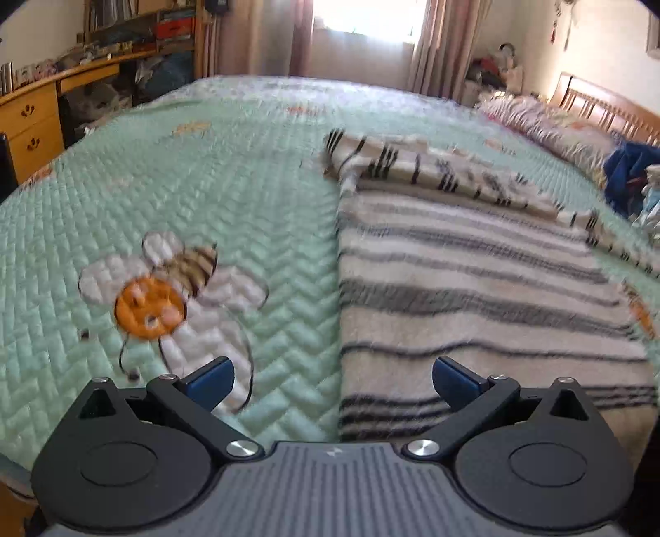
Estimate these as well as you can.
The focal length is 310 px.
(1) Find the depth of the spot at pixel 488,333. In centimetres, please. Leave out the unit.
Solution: 20.6
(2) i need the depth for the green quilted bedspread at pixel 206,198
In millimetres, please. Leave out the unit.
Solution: 335
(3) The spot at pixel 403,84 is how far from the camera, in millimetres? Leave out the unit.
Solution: 2247
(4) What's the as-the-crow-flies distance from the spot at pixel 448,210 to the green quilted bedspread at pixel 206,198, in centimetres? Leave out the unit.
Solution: 29.1
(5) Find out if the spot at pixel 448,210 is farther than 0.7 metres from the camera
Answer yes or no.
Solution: No.
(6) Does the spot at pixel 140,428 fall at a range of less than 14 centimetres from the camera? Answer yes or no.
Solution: Yes.
